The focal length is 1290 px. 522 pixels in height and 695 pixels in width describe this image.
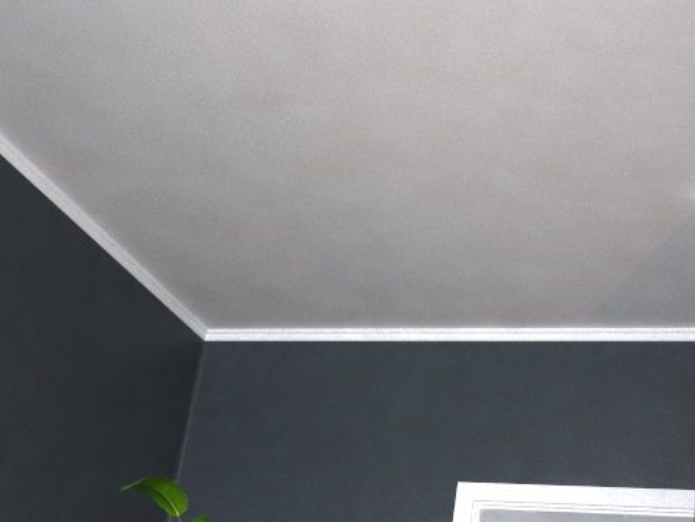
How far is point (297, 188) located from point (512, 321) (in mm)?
1292

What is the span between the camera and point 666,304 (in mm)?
5223

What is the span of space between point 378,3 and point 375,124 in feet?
2.12

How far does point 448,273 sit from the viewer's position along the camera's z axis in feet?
17.4

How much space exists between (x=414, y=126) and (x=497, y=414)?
1.69 meters

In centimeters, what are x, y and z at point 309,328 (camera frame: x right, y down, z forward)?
(-17, 32, 605)

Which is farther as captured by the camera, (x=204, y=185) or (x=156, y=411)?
(x=156, y=411)

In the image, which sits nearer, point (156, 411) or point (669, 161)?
point (669, 161)

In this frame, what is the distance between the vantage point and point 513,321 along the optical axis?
5.62 m

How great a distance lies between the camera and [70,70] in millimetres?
4383

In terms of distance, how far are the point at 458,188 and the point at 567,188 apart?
396 millimetres

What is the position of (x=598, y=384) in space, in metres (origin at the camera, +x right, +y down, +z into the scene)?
(1.07, 0.52, 5.44)

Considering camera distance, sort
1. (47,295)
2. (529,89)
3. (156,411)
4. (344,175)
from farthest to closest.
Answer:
(156,411), (47,295), (344,175), (529,89)

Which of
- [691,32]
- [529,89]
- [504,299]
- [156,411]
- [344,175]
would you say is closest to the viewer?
[691,32]

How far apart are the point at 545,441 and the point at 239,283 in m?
1.50

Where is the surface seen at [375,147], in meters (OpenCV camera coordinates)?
(0.10, -0.39, 4.50)

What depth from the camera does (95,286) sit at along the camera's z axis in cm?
541

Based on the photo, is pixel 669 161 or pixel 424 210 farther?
pixel 424 210

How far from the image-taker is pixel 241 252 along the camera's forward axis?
5427 mm

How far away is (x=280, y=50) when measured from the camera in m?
4.08

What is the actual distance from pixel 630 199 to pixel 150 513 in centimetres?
260

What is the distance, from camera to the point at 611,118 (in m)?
4.10

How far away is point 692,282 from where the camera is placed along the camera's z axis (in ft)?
16.4
